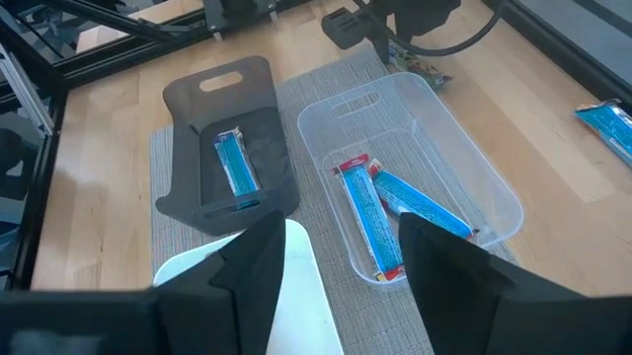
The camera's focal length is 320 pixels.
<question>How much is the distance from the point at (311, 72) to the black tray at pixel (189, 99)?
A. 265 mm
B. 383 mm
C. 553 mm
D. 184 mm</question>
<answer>D</answer>
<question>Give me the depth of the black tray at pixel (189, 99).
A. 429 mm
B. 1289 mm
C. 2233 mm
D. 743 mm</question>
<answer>A</answer>
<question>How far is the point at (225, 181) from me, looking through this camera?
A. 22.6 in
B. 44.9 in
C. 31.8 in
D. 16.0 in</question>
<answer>D</answer>
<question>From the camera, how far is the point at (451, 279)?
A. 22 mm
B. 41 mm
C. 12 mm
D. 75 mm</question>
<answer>D</answer>
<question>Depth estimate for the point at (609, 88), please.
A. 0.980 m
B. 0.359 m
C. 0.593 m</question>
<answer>B</answer>
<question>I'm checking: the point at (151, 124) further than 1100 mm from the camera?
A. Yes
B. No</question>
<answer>B</answer>
